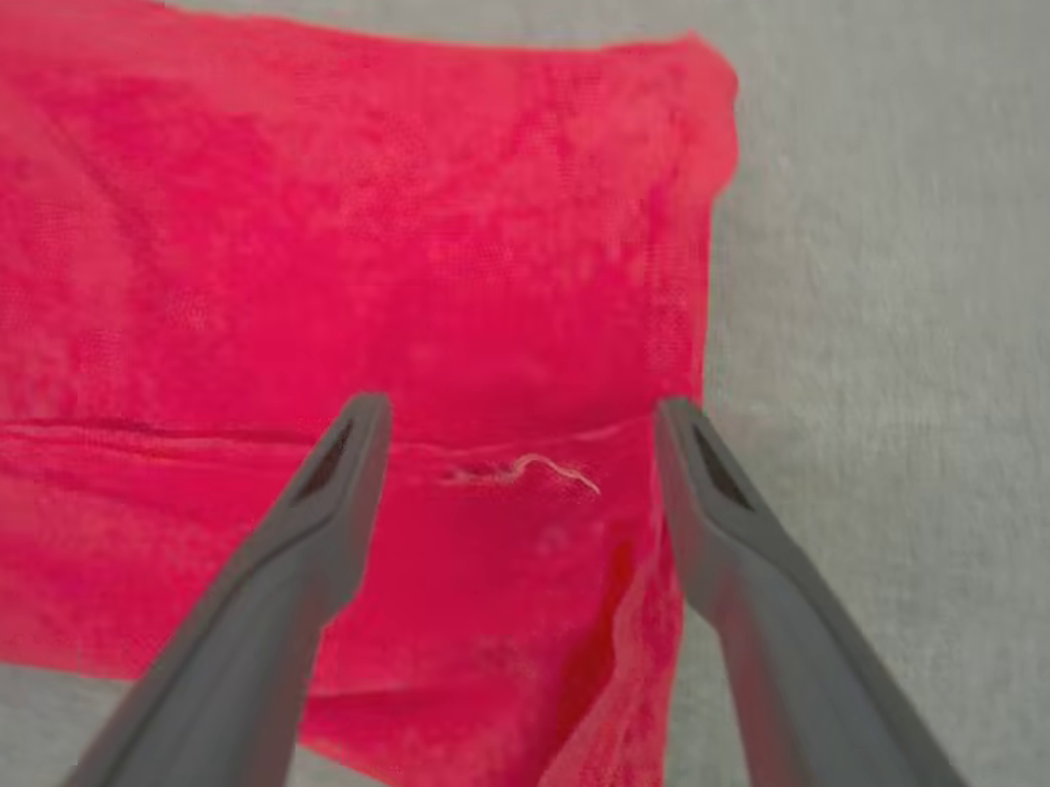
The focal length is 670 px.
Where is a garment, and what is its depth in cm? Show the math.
Location: (110, 223)
Endpoints: (111, 676), (211, 15)
Size in the image = √((211 − 111)² + (676 − 15)²) = 669 px
Physical size ≈ 20.2 cm
Depth = focal length × physical size ÷ size in the image = 670 × 20.2 ÷ 669 = 20.2 cm
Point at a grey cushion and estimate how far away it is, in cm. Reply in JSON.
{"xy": [1049, 339], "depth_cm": 19.1}
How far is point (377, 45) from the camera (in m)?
0.221
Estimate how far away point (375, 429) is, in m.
0.098
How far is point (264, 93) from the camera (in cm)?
21.2
